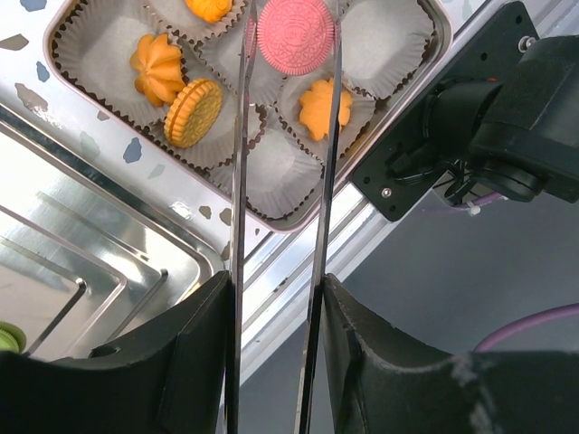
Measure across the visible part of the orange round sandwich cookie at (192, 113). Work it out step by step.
Physical size: about 4.7 cm
Edges: (173, 145), (213, 81)
Size in pixels = sqrt((213 - 173)^2 + (145 - 81)^2) = 75 px
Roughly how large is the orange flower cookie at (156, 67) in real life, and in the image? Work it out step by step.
Physical size: about 4.1 cm
Edges: (152, 35), (161, 105)
Size in pixels = sqrt((161 - 152)^2 + (105 - 35)^2) = 71 px
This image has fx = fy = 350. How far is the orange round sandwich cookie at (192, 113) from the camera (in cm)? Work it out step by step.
Distance = focal length * physical size / size in pixels = 350 * 4.7 / 75 = 21.9 cm
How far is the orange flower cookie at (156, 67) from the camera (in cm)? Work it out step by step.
Distance = focal length * physical size / size in pixels = 350 * 4.1 / 71 = 20.2 cm
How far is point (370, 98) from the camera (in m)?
0.26
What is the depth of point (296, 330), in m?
0.35
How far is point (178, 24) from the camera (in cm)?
21.7
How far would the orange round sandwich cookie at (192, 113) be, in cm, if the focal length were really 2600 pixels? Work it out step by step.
Distance = focal length * physical size / size in pixels = 2600 * 4.7 / 75 = 162.9 cm
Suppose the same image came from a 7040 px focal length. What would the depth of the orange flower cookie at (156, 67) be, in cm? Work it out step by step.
Distance = focal length * physical size / size in pixels = 7040 * 4.1 / 71 = 406.5 cm
